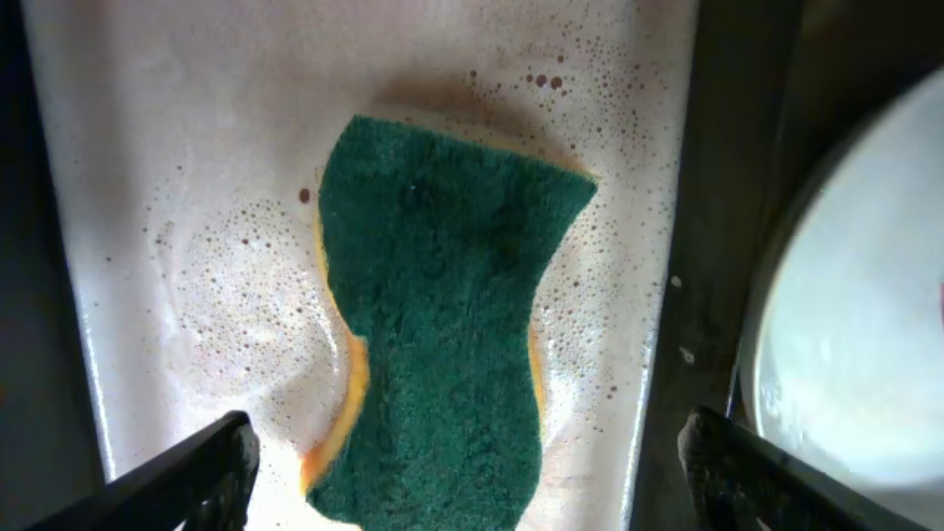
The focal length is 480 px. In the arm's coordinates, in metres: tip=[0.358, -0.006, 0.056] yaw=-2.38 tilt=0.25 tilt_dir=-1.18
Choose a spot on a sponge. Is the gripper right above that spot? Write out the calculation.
Sponge: at (443, 325)
Spot straight below the gripper: (458, 367)
Offset right in the image: about -0.004 m
Offset up in the image: about 0.012 m
Image right, in the arm's axes = (cos(yaw), sin(yaw)) = (cos(-2.38), sin(-2.38)) = (-0.724, -0.690)
Image up, in the arm's axes = (-sin(yaw), cos(yaw)) = (0.690, -0.724)
Move = offset right * image right + offset up * image up = -0.004 * (-0.724, -0.690) + 0.012 * (0.690, -0.724) = (0.011, -0.006) m
New position = tip + move = (0.358, -0.006) + (0.011, -0.006) = (0.369, -0.012) m
Distance to move = sqrt(0.011^2 + (-0.006)^2) = 0.013 m
Lined up (within 0.02 m)? 0.013 < 0.02, so yes
